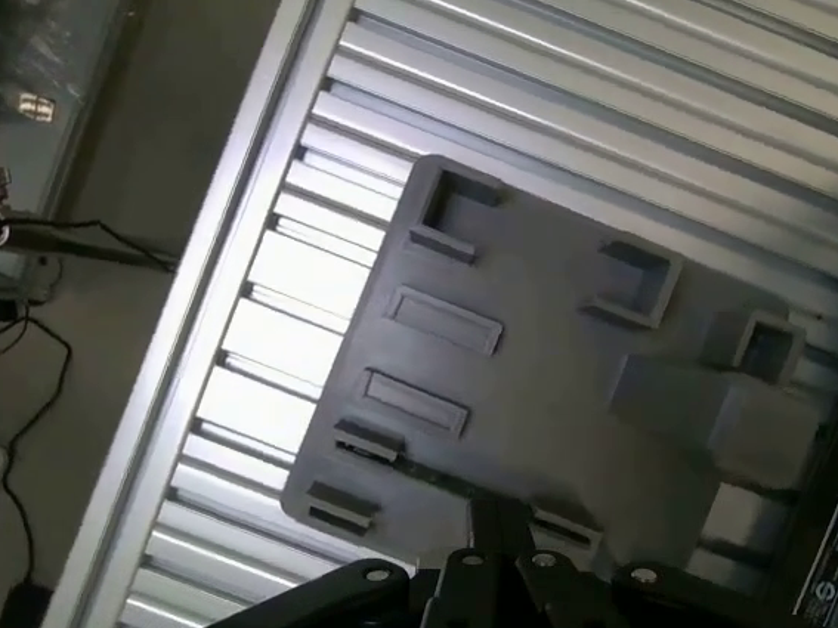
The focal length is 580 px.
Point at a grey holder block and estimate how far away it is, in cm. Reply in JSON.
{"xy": [758, 345], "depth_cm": 29.1}
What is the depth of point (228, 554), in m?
0.317
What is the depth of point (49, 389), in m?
1.193
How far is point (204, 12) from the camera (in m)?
1.147
